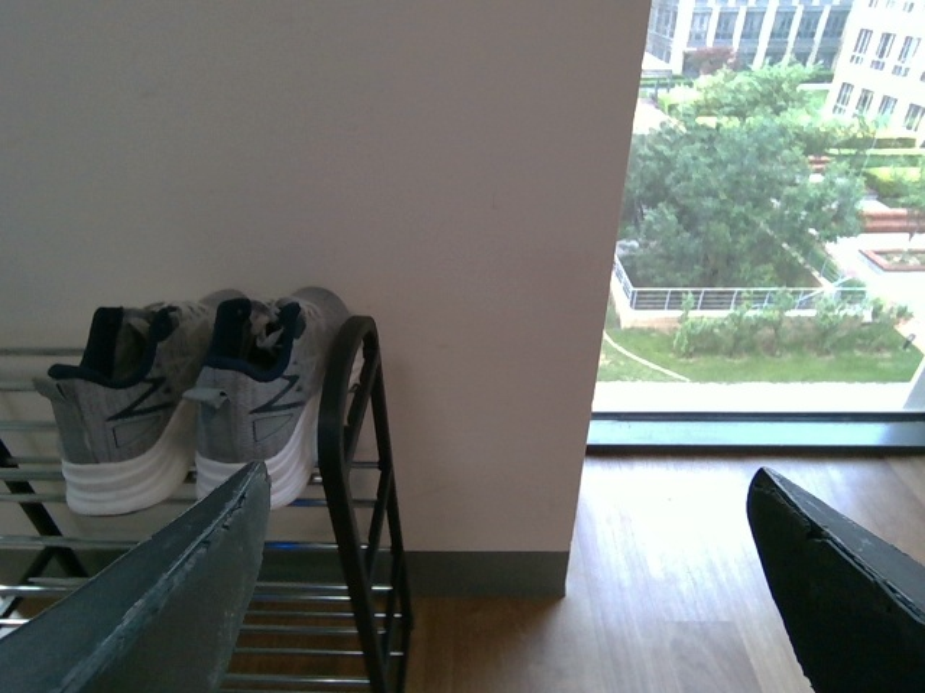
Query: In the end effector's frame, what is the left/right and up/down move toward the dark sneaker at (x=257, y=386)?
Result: Move 15.3cm left and 15.3cm down.
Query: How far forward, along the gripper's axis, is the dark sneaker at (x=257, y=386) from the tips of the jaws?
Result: I'd say 26.2cm.
